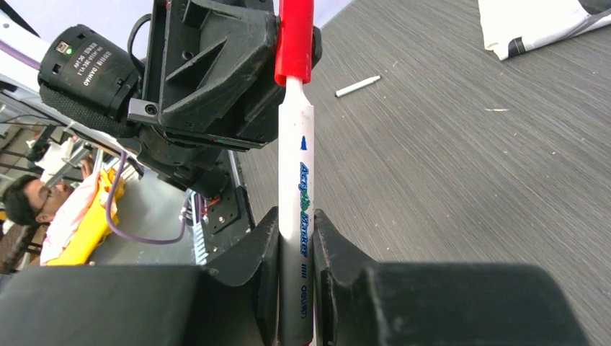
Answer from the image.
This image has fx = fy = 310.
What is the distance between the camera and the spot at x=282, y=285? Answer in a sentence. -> Relative to the camera, the spot at x=282, y=285 sits at a depth of 108 millimeters.
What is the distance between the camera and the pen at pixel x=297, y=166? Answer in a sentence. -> Looking through the camera, the pen at pixel x=297, y=166 is about 104 millimeters away.
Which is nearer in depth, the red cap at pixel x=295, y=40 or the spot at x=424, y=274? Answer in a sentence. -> In the depth comparison of the red cap at pixel x=295, y=40 and the spot at x=424, y=274, the closer one is the spot at x=424, y=274.
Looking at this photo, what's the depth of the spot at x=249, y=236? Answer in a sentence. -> The camera is separated from the spot at x=249, y=236 by 105 millimeters.
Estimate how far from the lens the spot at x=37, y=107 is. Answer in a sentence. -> In camera coordinates, the spot at x=37, y=107 has a depth of 625 millimeters.
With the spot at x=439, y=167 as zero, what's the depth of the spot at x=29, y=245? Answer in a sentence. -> Compared with the spot at x=439, y=167, the spot at x=29, y=245 is farther from the lens by 1528 millimeters.
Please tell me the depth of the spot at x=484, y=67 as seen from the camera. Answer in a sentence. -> From the viewpoint of this photo, the spot at x=484, y=67 is 412 millimeters away.
